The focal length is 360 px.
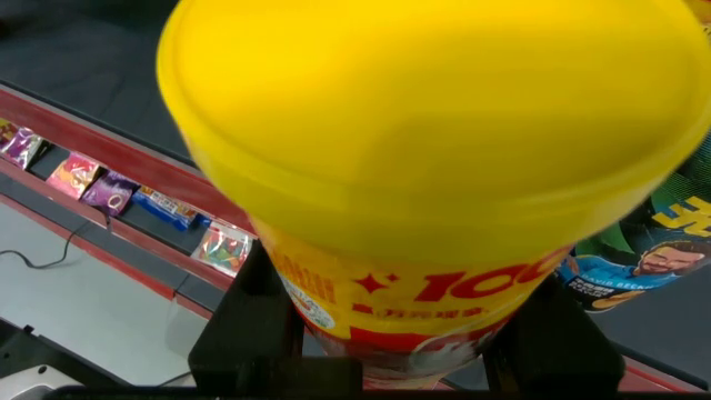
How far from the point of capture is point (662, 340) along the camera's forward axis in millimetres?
247

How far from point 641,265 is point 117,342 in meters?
1.349

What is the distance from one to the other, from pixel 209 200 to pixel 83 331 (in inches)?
45.63

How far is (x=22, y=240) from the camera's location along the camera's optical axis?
4.269 ft

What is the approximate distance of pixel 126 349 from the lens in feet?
3.663

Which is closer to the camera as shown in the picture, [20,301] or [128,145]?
[128,145]

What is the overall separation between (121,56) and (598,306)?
544 mm

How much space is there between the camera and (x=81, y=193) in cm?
82.1

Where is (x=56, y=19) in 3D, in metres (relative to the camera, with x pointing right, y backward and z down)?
(-0.395, -0.484, -0.240)

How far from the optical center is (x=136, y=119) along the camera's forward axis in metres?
0.374

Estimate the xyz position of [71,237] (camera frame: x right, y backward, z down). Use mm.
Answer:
(-949, -1222, 125)

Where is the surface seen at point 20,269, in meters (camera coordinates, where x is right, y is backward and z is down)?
(-1.153, -1.262, 0.240)

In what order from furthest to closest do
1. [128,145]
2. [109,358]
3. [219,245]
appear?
[109,358], [219,245], [128,145]

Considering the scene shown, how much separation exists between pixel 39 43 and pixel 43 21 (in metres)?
0.052

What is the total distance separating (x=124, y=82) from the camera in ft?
1.342

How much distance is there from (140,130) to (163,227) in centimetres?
46.0

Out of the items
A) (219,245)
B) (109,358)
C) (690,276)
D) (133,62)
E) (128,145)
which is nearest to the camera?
(690,276)

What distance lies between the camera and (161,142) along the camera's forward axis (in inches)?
13.97

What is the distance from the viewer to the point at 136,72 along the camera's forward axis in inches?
16.50

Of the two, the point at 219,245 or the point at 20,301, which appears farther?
the point at 20,301

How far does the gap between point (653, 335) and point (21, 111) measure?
2.060 ft

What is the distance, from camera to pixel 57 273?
124.3cm

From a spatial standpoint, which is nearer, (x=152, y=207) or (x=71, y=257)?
(x=152, y=207)
